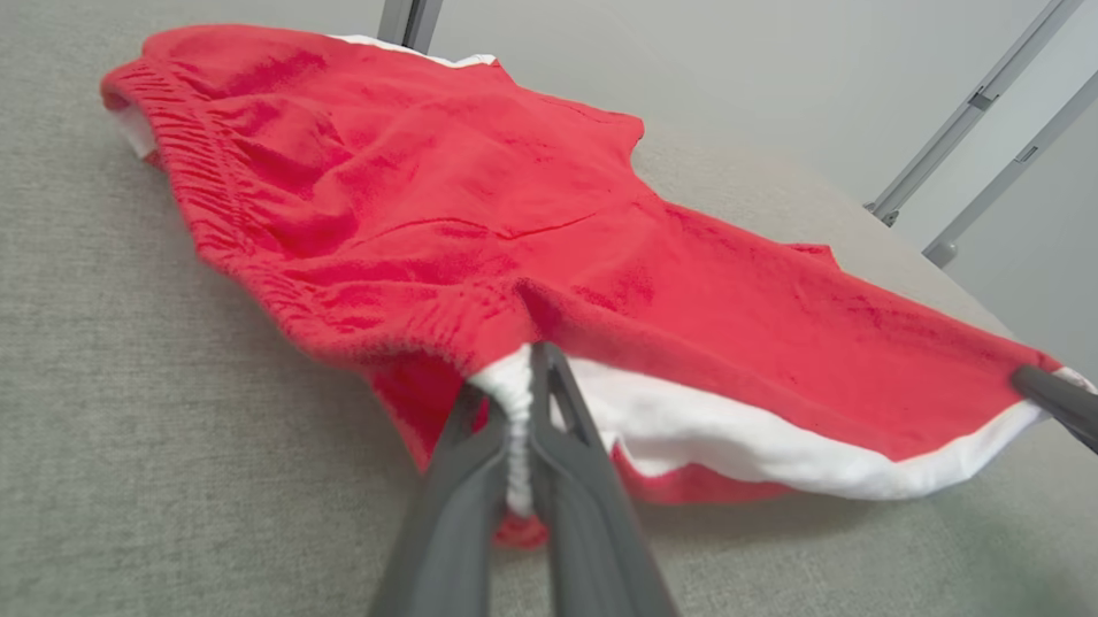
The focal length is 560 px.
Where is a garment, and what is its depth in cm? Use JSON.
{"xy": [443, 192], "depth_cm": 21.9}
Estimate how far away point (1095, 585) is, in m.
0.260
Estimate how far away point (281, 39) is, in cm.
23.1
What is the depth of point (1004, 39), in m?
1.023
